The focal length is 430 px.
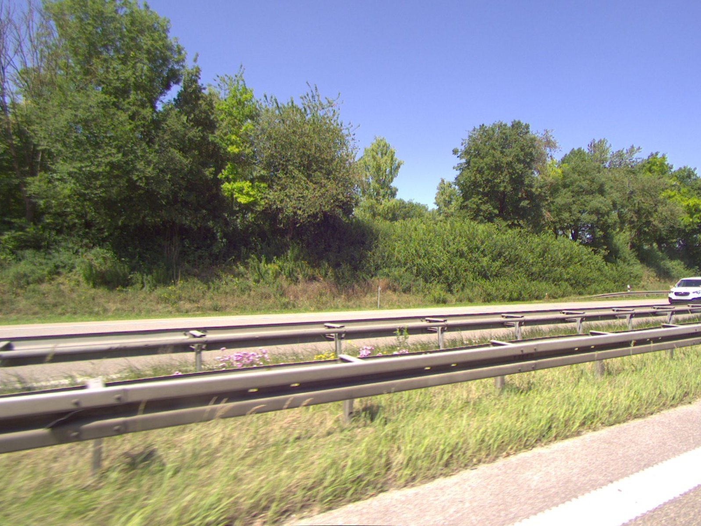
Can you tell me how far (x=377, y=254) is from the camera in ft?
112

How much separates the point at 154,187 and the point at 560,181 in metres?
46.7

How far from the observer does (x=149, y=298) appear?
2322cm

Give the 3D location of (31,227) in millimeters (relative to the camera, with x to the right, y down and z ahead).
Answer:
(-17103, -1812, 23007)

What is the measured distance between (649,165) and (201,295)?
60.2m

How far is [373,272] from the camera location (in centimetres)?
3243

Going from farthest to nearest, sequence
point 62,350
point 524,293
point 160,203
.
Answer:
1. point 524,293
2. point 160,203
3. point 62,350

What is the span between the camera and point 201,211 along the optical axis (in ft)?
89.4

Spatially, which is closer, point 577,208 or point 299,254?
point 299,254

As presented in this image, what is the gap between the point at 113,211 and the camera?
26.1m

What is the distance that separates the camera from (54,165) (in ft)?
78.0

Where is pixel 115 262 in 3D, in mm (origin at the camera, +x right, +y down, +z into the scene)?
(-12889, -18, 23510)

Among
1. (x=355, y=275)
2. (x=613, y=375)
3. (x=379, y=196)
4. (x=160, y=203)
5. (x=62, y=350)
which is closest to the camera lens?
(x=62, y=350)

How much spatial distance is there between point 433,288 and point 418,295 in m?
1.84

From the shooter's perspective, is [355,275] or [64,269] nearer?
[64,269]

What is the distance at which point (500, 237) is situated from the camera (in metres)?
39.5

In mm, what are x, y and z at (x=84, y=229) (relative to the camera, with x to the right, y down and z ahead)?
(-15921, -1916, 25747)

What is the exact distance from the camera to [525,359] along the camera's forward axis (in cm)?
478

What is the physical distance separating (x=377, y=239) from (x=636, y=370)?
3024cm

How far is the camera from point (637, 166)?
58971 millimetres

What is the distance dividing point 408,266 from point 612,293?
21450 mm

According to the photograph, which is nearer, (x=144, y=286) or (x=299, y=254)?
(x=144, y=286)

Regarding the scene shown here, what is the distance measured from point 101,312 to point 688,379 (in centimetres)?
2284
